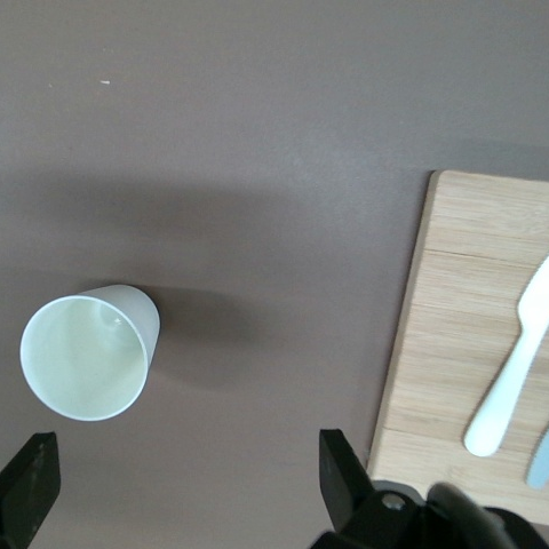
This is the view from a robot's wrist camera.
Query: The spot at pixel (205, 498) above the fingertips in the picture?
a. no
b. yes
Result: a
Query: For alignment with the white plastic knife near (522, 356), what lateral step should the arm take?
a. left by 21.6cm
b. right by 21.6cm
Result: b
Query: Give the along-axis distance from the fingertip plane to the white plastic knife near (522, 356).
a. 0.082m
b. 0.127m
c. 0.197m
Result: b
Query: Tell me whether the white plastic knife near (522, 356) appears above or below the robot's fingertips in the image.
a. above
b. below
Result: a
